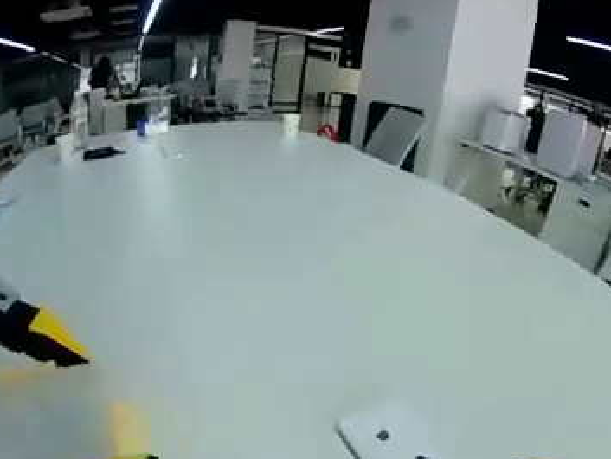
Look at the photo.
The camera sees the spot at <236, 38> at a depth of 6681 mm.
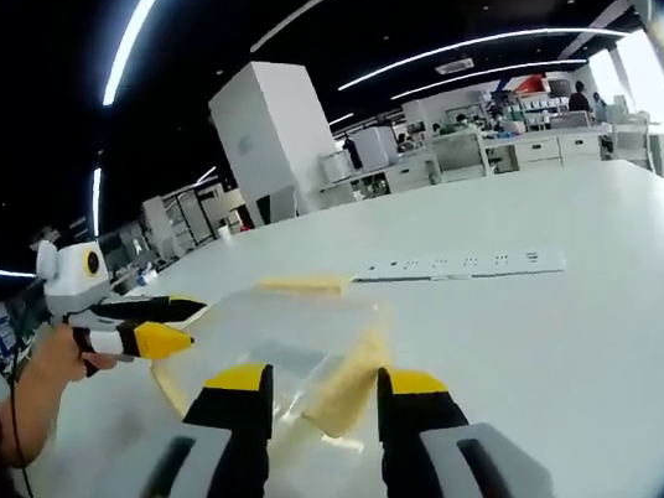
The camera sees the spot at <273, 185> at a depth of 3034 mm.
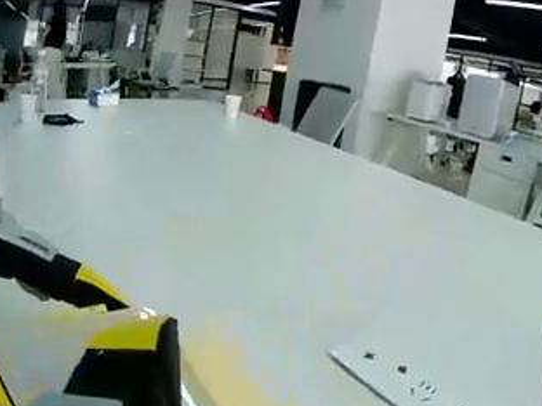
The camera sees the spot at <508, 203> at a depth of 1850 mm.
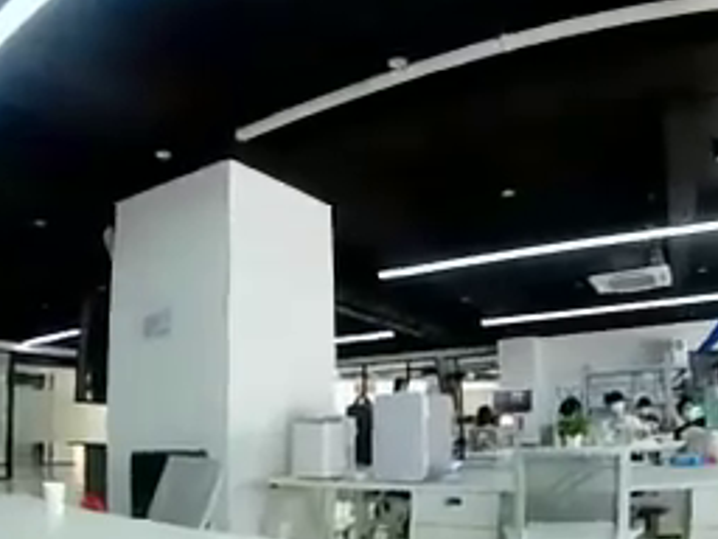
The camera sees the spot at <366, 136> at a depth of 3700 mm.
